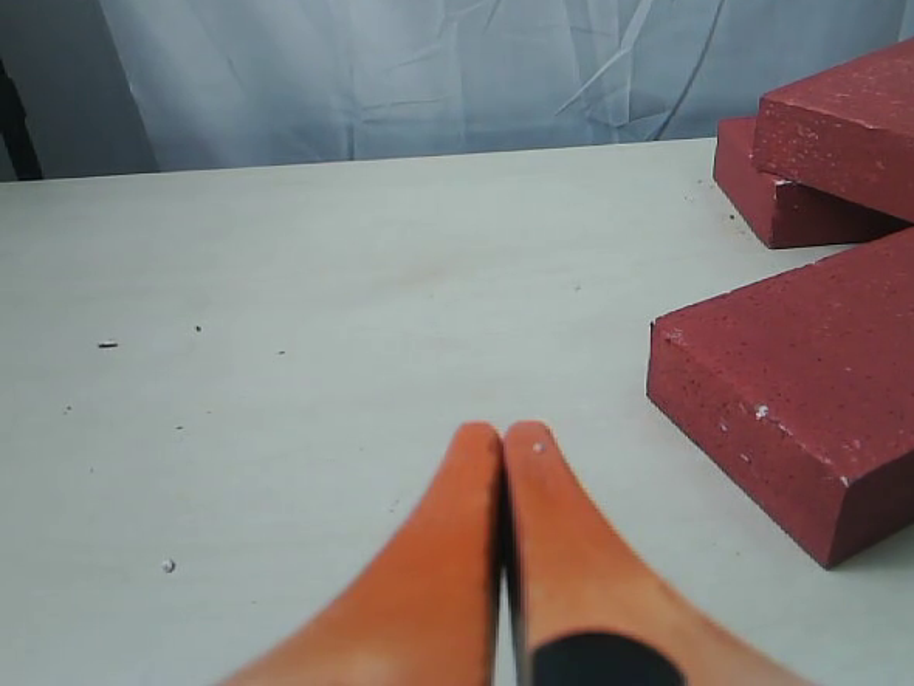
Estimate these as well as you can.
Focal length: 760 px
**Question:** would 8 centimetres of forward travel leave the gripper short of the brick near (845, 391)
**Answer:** Yes.

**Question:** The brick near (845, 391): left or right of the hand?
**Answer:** Right.

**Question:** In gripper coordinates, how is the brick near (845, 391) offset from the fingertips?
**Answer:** Right by 14.3 centimetres, down by 8.3 centimetres, forward by 18.0 centimetres.

